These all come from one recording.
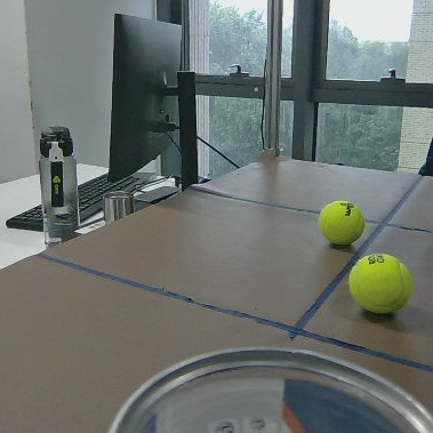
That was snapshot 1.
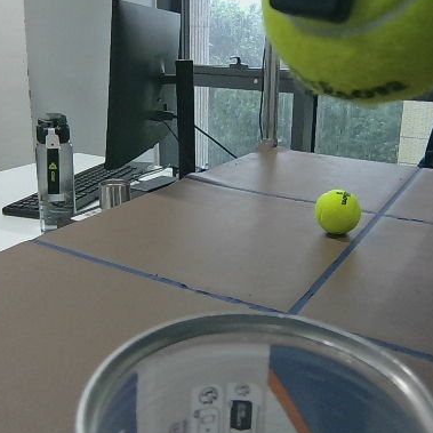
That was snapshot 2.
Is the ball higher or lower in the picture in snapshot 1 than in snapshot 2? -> lower
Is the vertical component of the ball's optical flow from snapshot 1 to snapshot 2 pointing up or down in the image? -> up
